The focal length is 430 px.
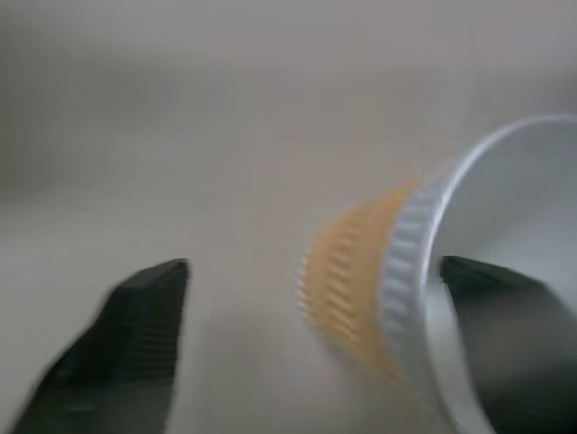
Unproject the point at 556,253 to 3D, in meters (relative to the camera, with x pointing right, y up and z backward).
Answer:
(0.075, -0.010, -0.122)

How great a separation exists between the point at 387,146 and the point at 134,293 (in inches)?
5.63

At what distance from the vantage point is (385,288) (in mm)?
99

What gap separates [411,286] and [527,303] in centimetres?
2.2

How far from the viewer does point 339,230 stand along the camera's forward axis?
0.478 ft

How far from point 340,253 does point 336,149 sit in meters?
0.06

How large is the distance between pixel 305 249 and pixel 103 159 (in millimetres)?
80

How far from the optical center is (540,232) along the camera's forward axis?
0.401 feet

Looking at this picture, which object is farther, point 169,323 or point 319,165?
point 319,165

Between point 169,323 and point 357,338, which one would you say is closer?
point 169,323

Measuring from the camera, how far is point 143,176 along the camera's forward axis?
0.488ft

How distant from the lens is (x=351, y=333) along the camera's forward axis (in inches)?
5.02

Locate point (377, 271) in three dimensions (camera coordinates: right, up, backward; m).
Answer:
(0.021, -0.013, -0.104)

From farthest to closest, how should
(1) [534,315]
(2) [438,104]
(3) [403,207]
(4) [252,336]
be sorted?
1. (2) [438,104]
2. (4) [252,336]
3. (3) [403,207]
4. (1) [534,315]

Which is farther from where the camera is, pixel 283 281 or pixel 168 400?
pixel 283 281

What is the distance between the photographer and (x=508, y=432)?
73mm

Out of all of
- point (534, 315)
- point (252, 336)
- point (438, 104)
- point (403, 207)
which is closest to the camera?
point (534, 315)

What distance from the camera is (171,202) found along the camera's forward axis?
151mm

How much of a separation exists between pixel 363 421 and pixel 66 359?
0.441ft

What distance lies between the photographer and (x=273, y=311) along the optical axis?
6.24 inches

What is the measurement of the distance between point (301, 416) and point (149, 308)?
10.3 cm

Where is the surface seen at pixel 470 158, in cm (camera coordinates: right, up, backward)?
(3.8, 1.2, -9.3)

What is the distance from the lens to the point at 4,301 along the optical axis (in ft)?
0.42
